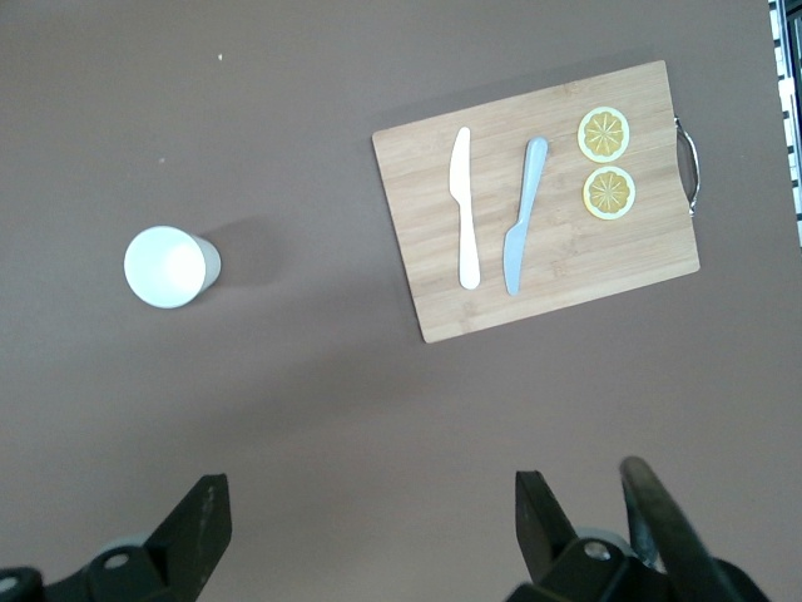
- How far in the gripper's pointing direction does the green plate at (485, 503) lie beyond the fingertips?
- Not found
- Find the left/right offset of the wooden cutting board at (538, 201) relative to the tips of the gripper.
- Right 16.2 centimetres
